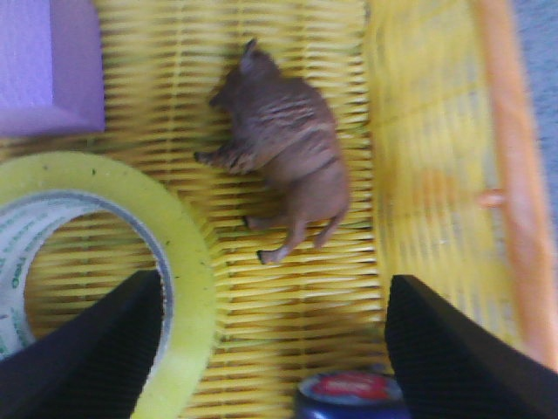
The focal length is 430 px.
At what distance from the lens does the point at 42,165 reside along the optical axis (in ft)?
0.542

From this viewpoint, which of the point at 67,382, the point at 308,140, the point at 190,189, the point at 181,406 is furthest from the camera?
the point at 190,189

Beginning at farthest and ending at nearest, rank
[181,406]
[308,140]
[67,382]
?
[308,140] > [181,406] > [67,382]

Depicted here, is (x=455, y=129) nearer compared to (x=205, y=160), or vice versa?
(x=455, y=129)

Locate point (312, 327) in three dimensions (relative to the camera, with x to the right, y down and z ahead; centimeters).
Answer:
(1.7, 6.0, 20.3)

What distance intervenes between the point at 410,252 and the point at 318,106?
0.075 metres

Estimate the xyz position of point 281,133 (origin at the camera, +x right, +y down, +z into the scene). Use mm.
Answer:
(2, -29, 188)

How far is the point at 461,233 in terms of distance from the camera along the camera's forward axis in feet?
0.541

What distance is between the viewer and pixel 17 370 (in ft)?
0.220

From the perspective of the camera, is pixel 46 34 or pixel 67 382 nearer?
pixel 67 382

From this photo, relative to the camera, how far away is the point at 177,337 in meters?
0.156

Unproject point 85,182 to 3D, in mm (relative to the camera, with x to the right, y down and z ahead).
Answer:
(-72, -6, 164)

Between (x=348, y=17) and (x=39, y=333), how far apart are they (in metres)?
0.216

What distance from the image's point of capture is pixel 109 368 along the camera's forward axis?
83 mm

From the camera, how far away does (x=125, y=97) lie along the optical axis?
0.215 metres

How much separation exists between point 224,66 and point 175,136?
0.142ft

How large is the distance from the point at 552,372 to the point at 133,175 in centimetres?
14.1

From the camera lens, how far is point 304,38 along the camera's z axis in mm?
218

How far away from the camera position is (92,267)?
209 mm

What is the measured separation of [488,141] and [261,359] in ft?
0.443

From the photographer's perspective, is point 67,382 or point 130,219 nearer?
point 67,382

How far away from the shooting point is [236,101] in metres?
0.198

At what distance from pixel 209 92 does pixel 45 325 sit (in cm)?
13.7
